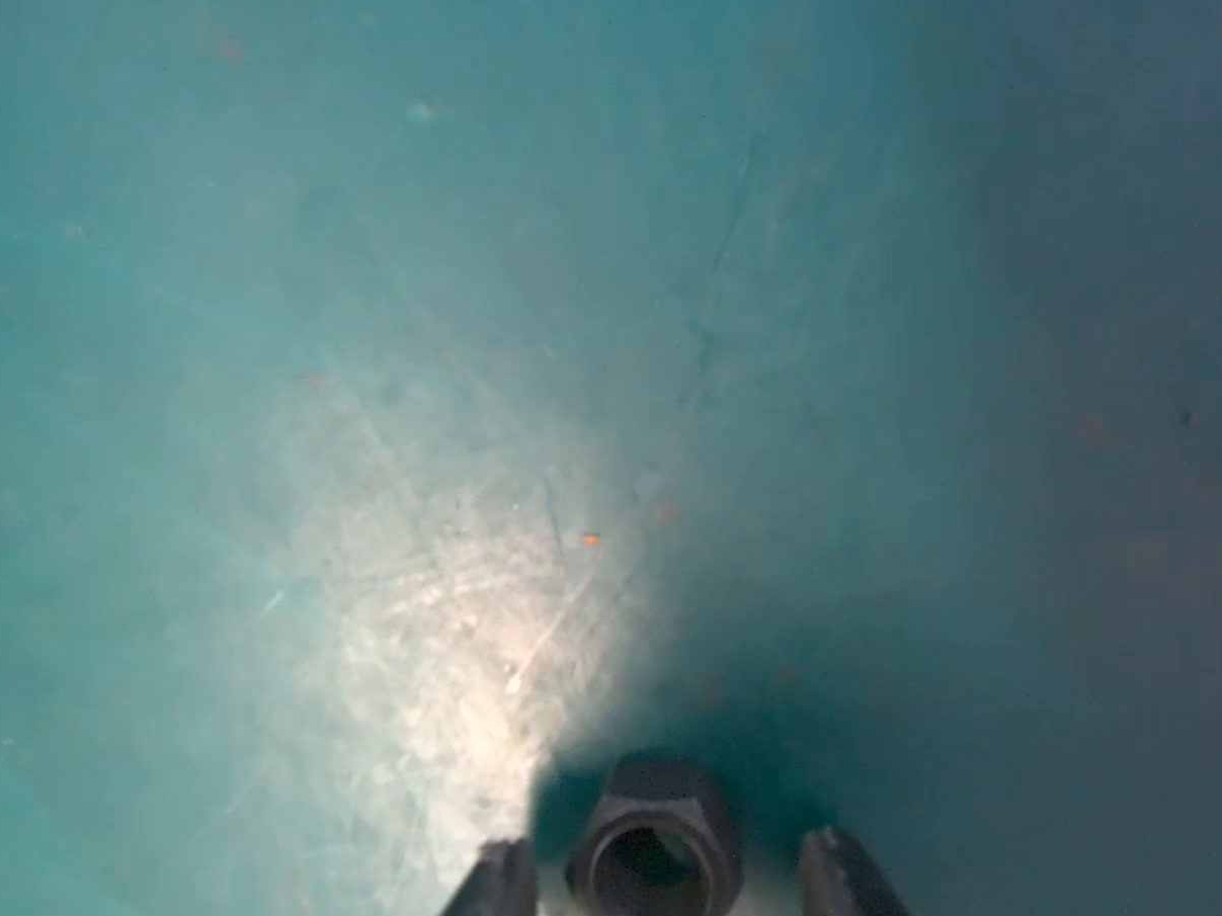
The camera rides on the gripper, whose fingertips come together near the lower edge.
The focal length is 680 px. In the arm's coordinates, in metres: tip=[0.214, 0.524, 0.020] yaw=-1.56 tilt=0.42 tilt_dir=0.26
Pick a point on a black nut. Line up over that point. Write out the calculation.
Black nut: pixel (659, 852)
Spot straight below the gripper: (679, 913)
Offset right in the picture ≈ -0.003 m
Offset up in the picture ≈ 0.007 m
Picture right, in the arm's axes = (cos(yaw), sin(yaw)) = (cos(-1.56), sin(-1.56)) = (0.011, -1.000)
Picture up, in the arm's axes = (-sin(yaw), cos(yaw)) = (1.000, 0.011)
Move = offset right × picture right + offset up × picture up = -0.003 × (0.011, -1.000) + 0.007 × (1.000, 0.011) = (0.007, 0.003) m
Goal = tip + move = (0.214, 0.524) + (0.007, 0.003) = (0.221, 0.527) m
Distance to move = √(0.007² + 0.003²) = 0.008 m
Lined up before the move (within 0.02 m)? 0.008 < 0.02, so yes
